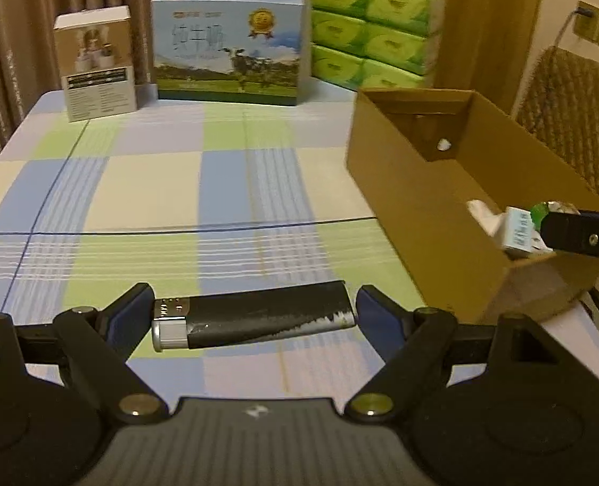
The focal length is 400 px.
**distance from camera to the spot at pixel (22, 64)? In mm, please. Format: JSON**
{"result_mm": 1247}

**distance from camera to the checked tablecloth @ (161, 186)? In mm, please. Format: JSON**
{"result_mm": 523}

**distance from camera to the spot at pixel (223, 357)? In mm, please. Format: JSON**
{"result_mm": 355}

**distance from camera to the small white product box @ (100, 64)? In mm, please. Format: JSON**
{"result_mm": 575}

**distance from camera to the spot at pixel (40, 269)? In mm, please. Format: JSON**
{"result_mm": 390}

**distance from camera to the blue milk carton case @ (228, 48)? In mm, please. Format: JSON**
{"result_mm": 647}

